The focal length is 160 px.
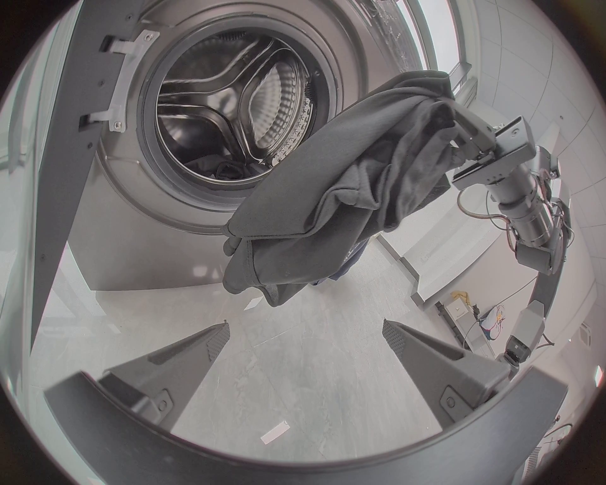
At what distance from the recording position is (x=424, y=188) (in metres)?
0.098

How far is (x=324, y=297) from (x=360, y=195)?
2.415 feet

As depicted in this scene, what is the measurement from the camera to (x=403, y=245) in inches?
86.15

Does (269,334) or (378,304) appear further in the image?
(378,304)

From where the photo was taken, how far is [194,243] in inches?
12.39

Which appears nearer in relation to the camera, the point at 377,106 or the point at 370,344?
the point at 377,106

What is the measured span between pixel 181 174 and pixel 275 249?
0.248 m

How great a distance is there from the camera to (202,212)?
10.93 inches

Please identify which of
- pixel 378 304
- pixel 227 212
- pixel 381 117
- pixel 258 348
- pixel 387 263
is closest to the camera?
pixel 381 117

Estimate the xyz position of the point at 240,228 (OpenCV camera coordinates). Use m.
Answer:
(-0.053, -0.012, 0.134)

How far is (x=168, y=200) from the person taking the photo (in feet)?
0.726

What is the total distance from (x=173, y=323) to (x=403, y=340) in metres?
0.488

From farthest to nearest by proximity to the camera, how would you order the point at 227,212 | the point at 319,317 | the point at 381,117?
the point at 319,317 → the point at 227,212 → the point at 381,117

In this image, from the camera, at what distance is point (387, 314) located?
3.273 feet

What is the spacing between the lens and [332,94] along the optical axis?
0.730 ft

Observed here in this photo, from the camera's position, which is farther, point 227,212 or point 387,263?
point 387,263

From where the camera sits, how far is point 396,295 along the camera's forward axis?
1.333 m

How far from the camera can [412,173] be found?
0.304 ft

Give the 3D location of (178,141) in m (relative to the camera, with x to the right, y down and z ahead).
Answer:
(-0.358, -0.288, 0.355)

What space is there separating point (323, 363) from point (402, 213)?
59.5 cm

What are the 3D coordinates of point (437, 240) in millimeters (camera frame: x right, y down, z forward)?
(1979, -24, 1982)

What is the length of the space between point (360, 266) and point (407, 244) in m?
1.372

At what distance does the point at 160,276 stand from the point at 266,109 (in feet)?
1.861
